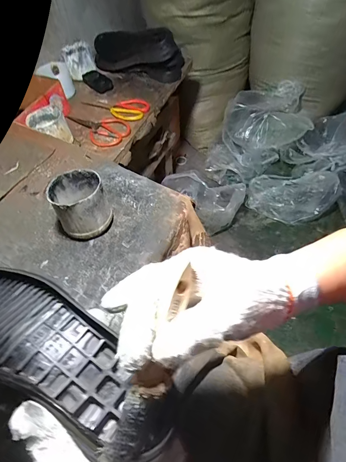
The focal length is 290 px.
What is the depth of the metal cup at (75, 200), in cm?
50.6
